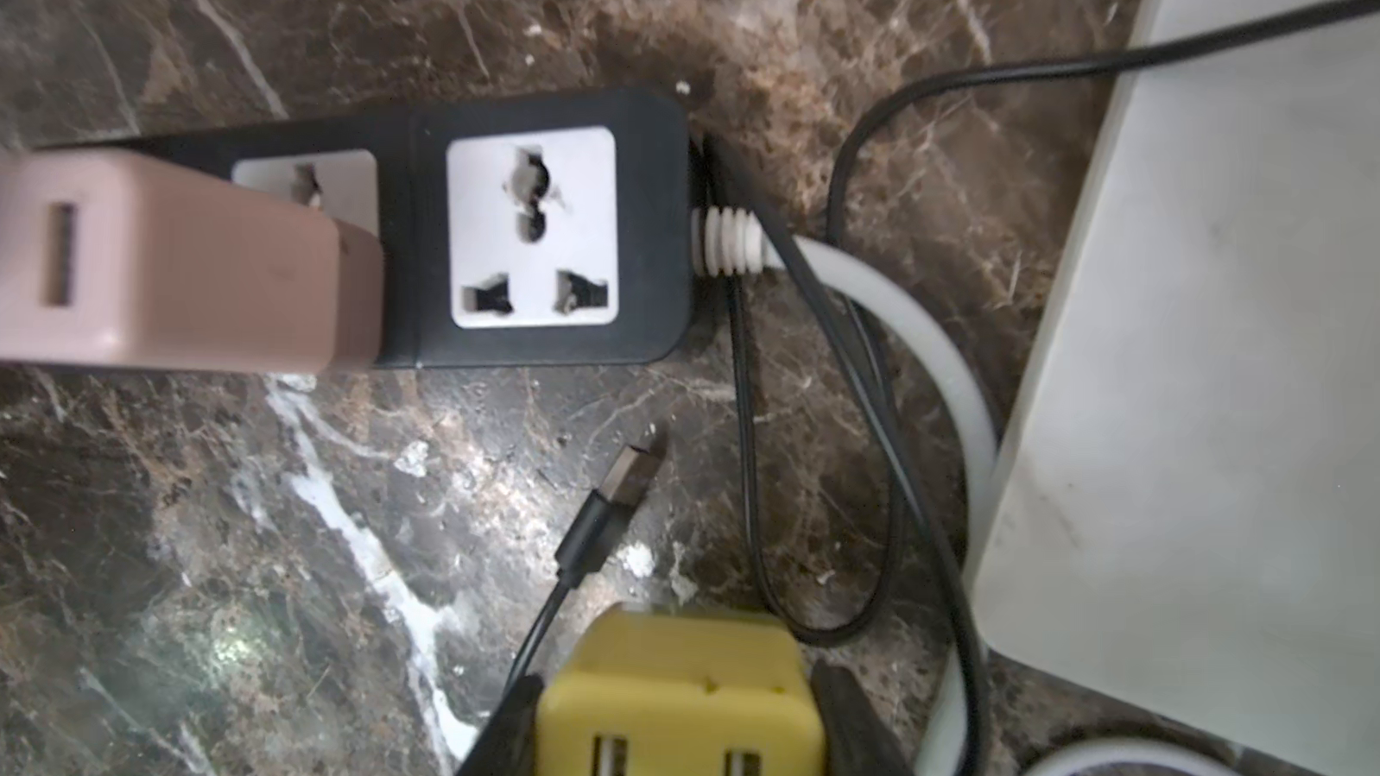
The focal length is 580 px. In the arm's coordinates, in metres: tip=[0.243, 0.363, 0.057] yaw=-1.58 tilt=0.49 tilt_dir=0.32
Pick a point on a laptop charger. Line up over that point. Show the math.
Laptop charger: at (675, 753)
Spot straight below the gripper: (682, 705)
Offset right in the image ≈ 0.002 m
Offset up in the image ≈ 0.002 m
Image right, in the arm's axes = (cos(yaw), sin(yaw)) = (cos(-1.58), sin(-1.58)) = (-0.009, -1.000)
Image up, in the arm's axes = (-sin(yaw), cos(yaw)) = (1.000, -0.009)
Move = offset right × image right + offset up × image up = 0.002 × (-0.009, -1.000) + 0.002 × (1.000, -0.009) = (0.002, -0.002) m
New position = tip + move = (0.243, 0.363) + (0.002, -0.002) = (0.245, 0.361) m
Distance to move = √(0.002² + (-0.002)²) = 0.003 m
Lined up before moving (within 0.02 m)? 0.003 < 0.02, so yes
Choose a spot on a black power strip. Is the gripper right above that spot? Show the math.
Black power strip: at (658, 126)
Spot straight below the gripper: (682, 705)
Offset right in the image ≈ -0.007 m
Offset up in the image ≈ 0.093 m
Image right, in the arm's axes = (cos(yaw), sin(yaw)) = (cos(-1.58), sin(-1.58)) = (-0.009, -1.000)
Image up, in the arm's axes = (-sin(yaw), cos(yaw)) = (1.000, -0.009)
Move = offset right × image right + offset up × image up = -0.007 × (-0.009, -1.000) + 0.093 × (1.000, -0.009) = (0.093, 0.006) m
New position = tip + move = (0.243, 0.363) + (0.093, 0.006) = (0.336, 0.369) m
Distance to move = √(0.093² + 0.006²) = 0.093 m
Lined up (within 0.02 m)? 0.093 ≥ 0.02, so no
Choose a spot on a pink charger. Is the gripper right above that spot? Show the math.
Pink charger: at (150, 261)
Spot straight below the gripper: (682, 705)
Offset right in the image ≈ -0.064 m
Offset up in the image ≈ 0.063 m
Image right, in the arm's axes = (cos(yaw), sin(yaw)) = (cos(-1.58), sin(-1.58)) = (-0.009, -1.000)
Image up, in the arm's axes = (-sin(yaw), cos(yaw)) = (1.000, -0.009)
Move = offset right × image right + offset up × image up = -0.064 × (-0.009, -1.000) + 0.063 × (1.000, -0.009) = (0.064, 0.063) m
New position = tip + move = (0.243, 0.363) + (0.064, 0.063) = (0.307, 0.426) m
Distance to move = √(0.064² + 0.063²) = 0.090 m
Lined up (within 0.02 m)? 0.090 ≥ 0.02, so no
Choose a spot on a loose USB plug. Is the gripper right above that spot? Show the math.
Loose USB plug: at (629, 476)
Spot straight below the gripper: (682, 705)
Offset right in the image ≈ -0.018 m
Offset up in the image ≈ 0.029 m
Image right, in the arm's axes = (cos(yaw), sin(yaw)) = (cos(-1.58), sin(-1.58)) = (-0.009, -1.000)
Image up, in the arm's axes = (-sin(yaw), cos(yaw)) = (1.000, -0.009)
Move = offset right × image right + offset up × image up = -0.018 × (-0.009, -1.000) + 0.029 × (1.000, -0.009) = (0.029, 0.018) m
New position = tip + move = (0.243, 0.363) + (0.029, 0.018) = (0.272, 0.381) m
Distance to move = √(0.029² + 0.018²) = 0.034 m
Lined up (within 0.02 m)? 0.034 ≥ 0.02, so no
